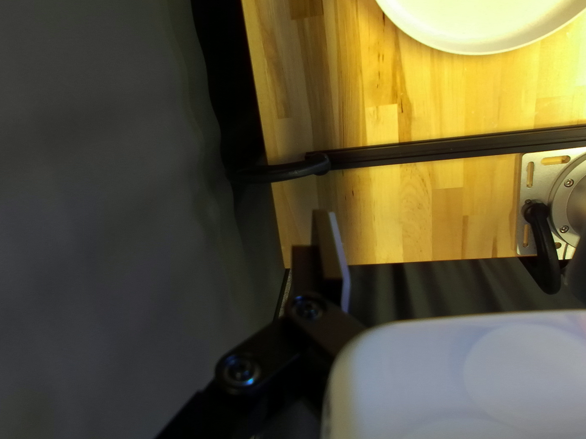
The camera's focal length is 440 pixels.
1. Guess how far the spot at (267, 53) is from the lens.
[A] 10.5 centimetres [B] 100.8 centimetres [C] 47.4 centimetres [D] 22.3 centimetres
C
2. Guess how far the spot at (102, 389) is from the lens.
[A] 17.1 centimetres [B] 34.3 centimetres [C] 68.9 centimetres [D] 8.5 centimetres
B
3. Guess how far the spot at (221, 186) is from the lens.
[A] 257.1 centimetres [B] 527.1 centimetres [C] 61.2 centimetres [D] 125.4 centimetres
C
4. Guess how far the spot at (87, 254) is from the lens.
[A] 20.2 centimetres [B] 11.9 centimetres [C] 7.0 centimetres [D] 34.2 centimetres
D
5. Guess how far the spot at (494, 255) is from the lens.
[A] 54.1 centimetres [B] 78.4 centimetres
A
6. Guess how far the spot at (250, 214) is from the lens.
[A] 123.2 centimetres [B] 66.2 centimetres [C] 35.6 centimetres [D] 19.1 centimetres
B
